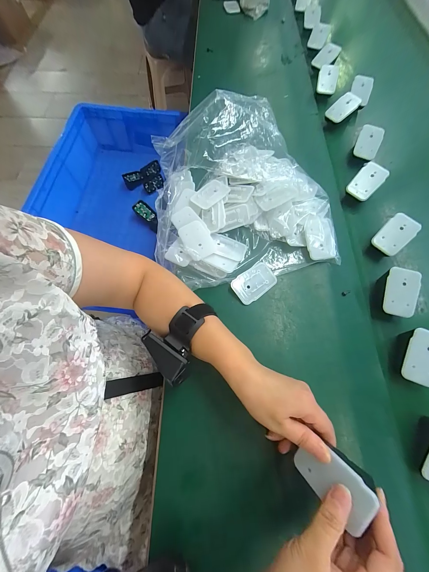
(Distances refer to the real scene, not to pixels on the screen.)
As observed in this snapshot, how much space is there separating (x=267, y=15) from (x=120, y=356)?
37.28 inches

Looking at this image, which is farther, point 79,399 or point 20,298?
point 79,399

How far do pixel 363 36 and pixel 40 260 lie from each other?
5.263 feet

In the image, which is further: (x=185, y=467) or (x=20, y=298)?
(x=185, y=467)

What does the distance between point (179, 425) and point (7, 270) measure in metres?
0.249

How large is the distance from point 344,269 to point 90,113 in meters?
0.819

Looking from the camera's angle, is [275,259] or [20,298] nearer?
[20,298]

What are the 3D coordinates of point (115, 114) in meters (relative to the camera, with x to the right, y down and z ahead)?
(-0.293, -0.509, 0.657)

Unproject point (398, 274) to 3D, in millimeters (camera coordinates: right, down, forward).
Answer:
(262, -17, 315)

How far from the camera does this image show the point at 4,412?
0.161m

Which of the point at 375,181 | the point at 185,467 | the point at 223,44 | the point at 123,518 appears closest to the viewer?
the point at 185,467

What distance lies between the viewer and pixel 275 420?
218mm

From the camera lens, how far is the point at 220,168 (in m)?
0.363

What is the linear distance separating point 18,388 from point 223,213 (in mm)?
335

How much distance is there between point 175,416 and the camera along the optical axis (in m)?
0.285

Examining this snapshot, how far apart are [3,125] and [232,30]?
1419mm

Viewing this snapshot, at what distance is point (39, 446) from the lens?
18.6 centimetres

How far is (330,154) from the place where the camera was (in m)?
0.493

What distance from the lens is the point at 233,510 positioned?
0.847 feet

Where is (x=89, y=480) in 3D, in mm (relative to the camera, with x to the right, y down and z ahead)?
(-150, 233, 265)

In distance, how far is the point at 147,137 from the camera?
717mm

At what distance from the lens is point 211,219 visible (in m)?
0.377

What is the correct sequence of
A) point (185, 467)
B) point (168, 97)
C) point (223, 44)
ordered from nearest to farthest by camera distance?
point (185, 467) → point (223, 44) → point (168, 97)
